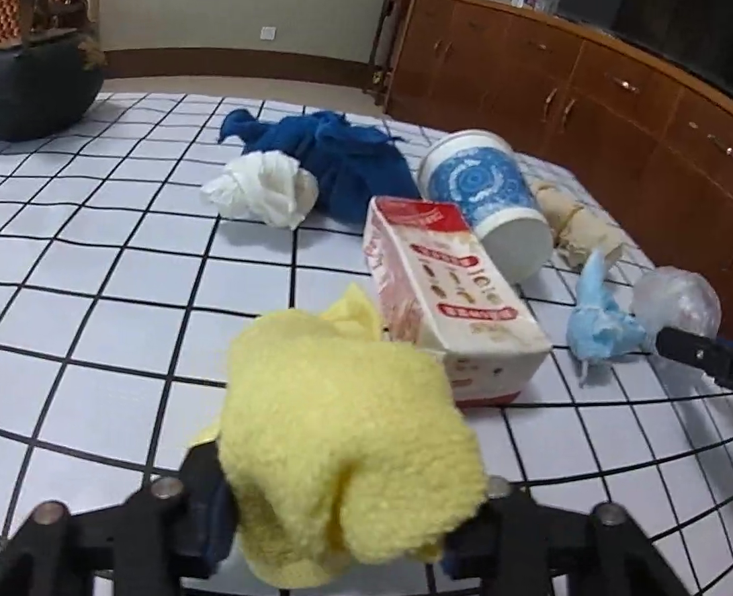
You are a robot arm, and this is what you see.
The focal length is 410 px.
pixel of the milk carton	447,289
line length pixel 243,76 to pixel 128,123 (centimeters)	230.1
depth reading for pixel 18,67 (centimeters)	19.6
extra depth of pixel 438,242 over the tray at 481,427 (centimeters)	not in frame
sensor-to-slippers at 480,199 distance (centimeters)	slippers not found
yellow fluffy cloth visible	yep
